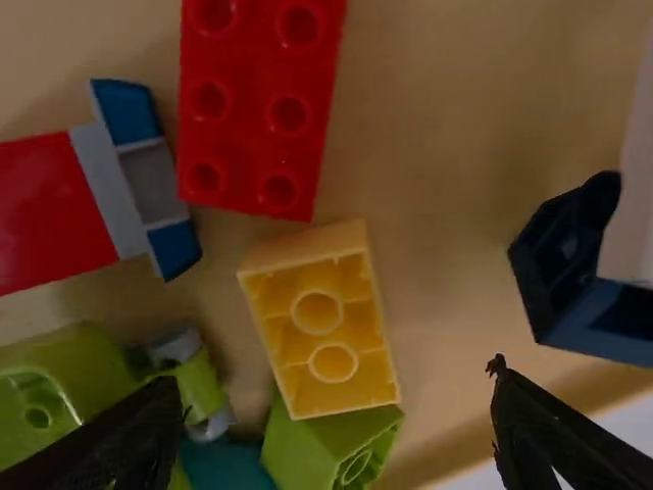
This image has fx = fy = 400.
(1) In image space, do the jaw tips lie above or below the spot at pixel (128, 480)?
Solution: Above
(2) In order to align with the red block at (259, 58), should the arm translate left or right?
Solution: Left
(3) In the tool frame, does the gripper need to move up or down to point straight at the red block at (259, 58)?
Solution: Up
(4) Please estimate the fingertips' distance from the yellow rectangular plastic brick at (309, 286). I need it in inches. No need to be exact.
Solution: 1in
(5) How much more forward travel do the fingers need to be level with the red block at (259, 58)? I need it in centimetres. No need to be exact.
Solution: 2cm
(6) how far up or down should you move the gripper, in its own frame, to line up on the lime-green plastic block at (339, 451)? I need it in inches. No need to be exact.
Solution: 1in down
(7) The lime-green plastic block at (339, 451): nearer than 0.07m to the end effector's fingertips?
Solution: Yes
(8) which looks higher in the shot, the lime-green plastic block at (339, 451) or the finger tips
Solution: The finger tips
